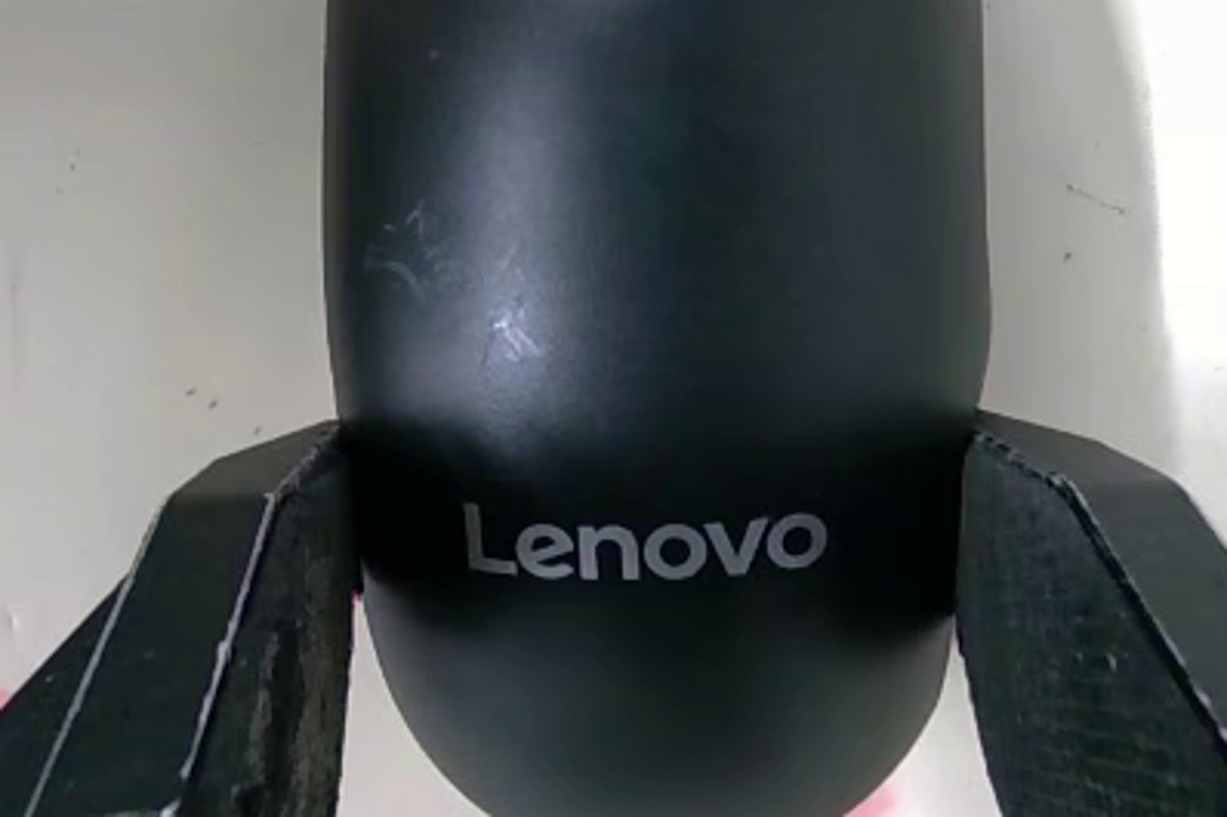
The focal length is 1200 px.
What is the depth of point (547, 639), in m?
0.087
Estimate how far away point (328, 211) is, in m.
0.101
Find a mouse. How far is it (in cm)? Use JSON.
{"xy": [658, 266], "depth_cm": 8.4}
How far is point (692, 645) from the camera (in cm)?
8.5
